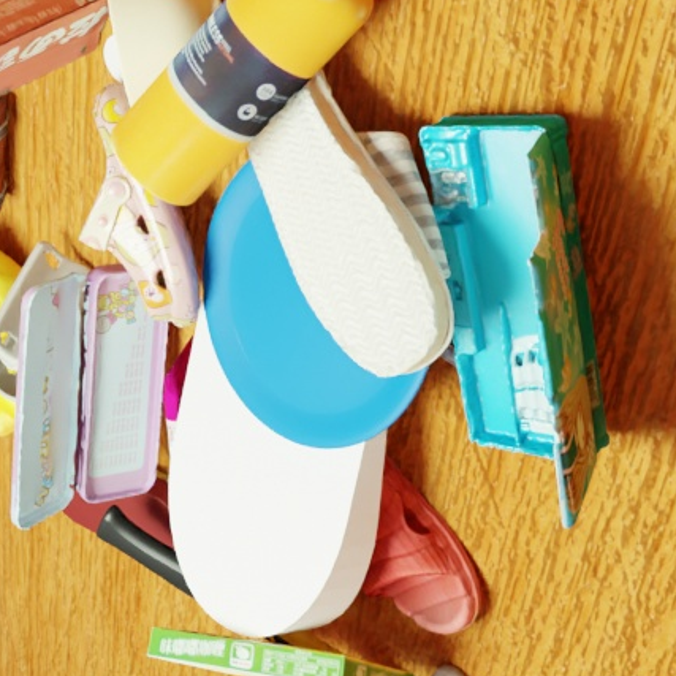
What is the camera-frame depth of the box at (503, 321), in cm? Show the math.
Opposite edges: (511, 116), (566, 526)
Physical span across the line of sight ≈ 25.7 cm
Span in pixels = √((566 − 511)² + (526 − 116)²) = 414 px
Focal length ≈ 1450 px
Depth = focal length × physical span / span in pixels = 1450 × 25.7 / 414 = 90.0 cm
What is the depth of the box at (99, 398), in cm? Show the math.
Opposite edges: (98, 269), (94, 505)
Physical span across the line of sight ≈ 19.4 cm
Span in pixels = √((98 − 94)² + (505 − 269)²) = 236 px
Depth = focal length × physical span / span in pixels = 1450 × 19.4 / 236 = 119.2 cm
